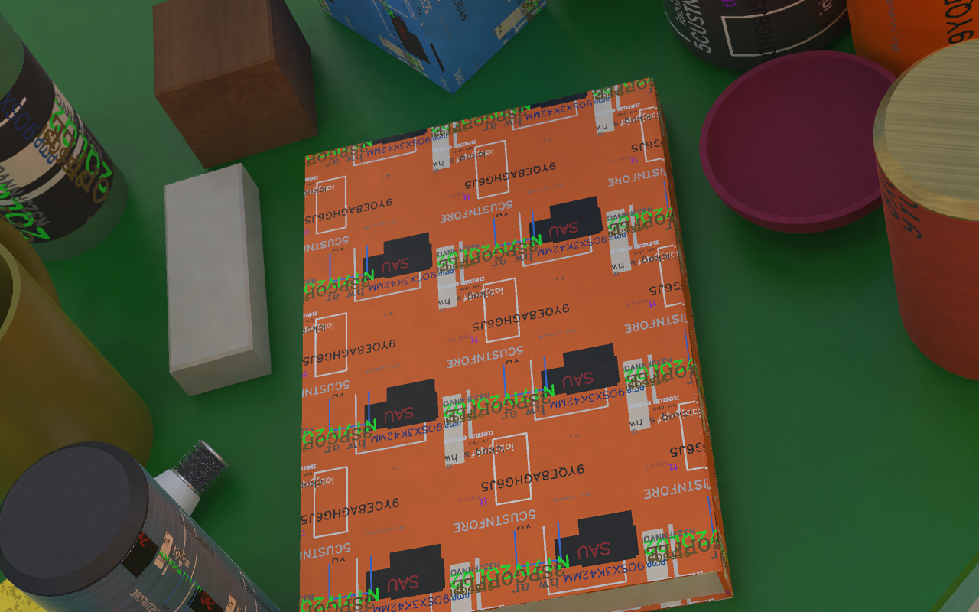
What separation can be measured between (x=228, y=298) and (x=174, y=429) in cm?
5.9

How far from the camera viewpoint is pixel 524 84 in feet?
2.471

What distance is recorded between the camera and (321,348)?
675 mm

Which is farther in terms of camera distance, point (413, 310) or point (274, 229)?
point (274, 229)

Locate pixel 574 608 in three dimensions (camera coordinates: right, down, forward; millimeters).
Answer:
(30, 107, 601)

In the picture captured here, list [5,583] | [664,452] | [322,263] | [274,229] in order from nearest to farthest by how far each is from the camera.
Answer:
1. [664,452]
2. [5,583]
3. [322,263]
4. [274,229]

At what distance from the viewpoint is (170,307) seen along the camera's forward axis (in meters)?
0.711

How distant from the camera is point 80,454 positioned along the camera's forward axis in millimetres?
539

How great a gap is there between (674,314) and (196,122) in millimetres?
245

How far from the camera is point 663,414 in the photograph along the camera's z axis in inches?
24.23

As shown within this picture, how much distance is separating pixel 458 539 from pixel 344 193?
0.573ft

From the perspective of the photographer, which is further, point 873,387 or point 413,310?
point 413,310

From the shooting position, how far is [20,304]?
615 mm

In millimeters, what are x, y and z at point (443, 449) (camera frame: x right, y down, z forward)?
(-17, 53, 633)

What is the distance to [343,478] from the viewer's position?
2.096ft

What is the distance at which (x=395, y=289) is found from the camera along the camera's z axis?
0.680m

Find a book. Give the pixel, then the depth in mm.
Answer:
(505,370), 645 mm

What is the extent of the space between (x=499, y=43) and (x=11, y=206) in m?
0.227
